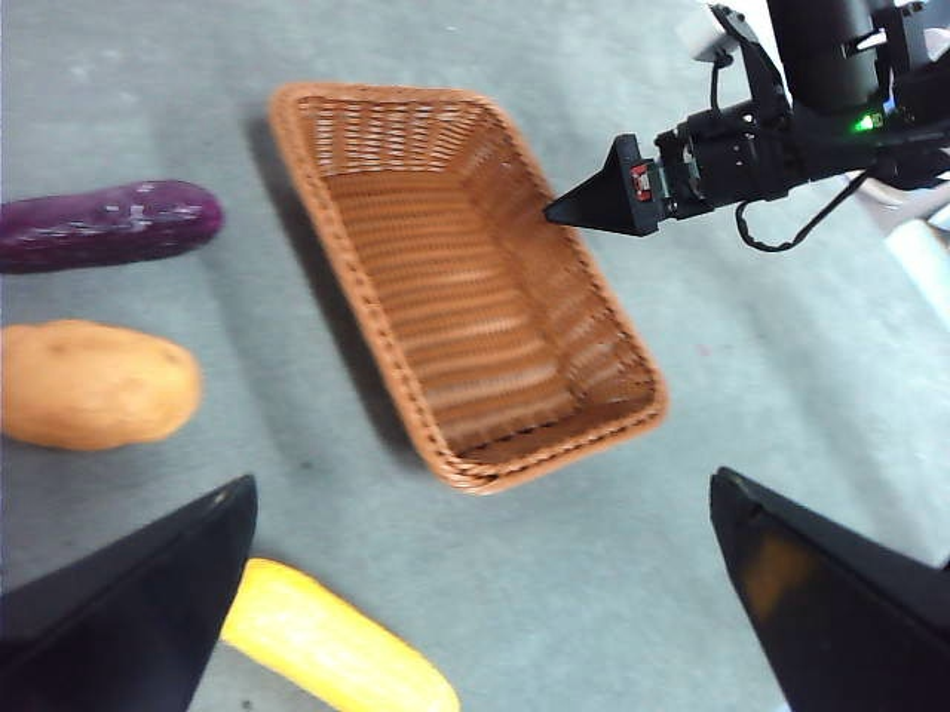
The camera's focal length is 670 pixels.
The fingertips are 25.3 cm off the tabletop.
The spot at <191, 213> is 3.3 cm above the tabletop.
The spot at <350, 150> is 2.2 cm above the tabletop.
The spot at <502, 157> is 4.5 cm above the tabletop.
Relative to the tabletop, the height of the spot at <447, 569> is 0.0 cm.
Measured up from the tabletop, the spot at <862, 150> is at 23.5 cm.
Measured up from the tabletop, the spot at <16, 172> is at 0.0 cm.
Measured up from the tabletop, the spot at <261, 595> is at 4.1 cm.
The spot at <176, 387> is 4.4 cm above the tabletop.
